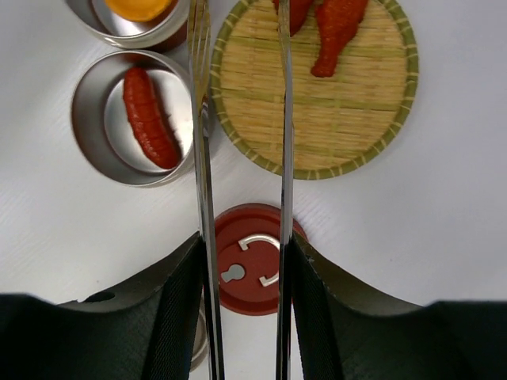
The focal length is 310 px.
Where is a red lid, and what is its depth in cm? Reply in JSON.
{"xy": [247, 229], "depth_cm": 31.0}
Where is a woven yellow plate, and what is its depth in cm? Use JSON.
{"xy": [349, 114], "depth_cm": 28.1}
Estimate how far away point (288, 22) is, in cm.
25.8
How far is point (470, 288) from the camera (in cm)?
31.7
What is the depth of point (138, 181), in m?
0.283
